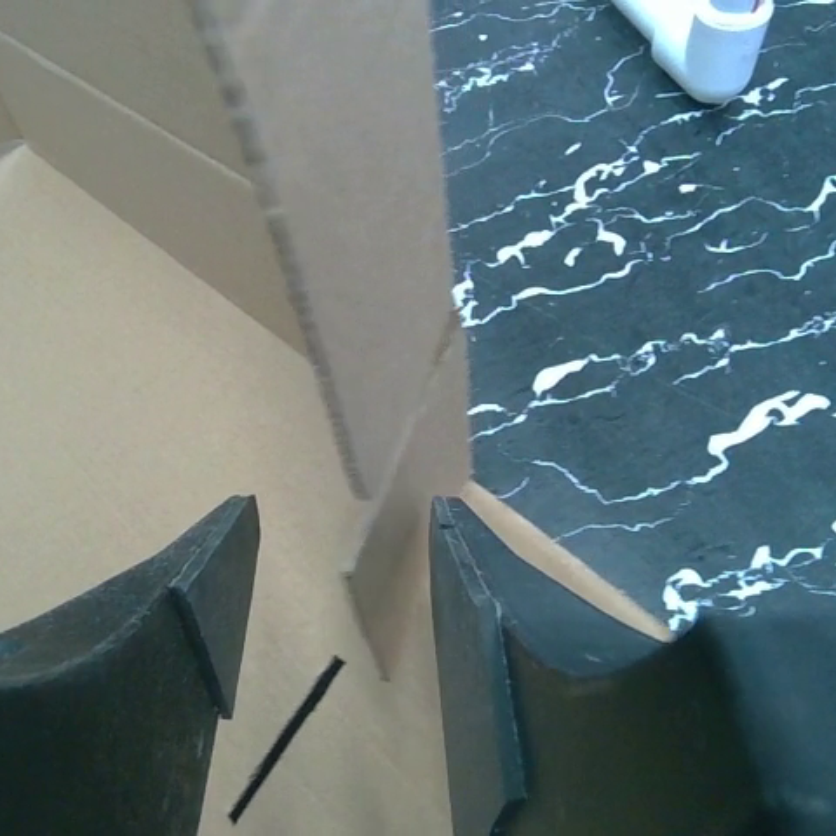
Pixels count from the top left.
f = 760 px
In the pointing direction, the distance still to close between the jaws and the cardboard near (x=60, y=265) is 0.162 meters.
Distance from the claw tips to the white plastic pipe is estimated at 0.321 meters.
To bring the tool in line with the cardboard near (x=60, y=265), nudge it left.
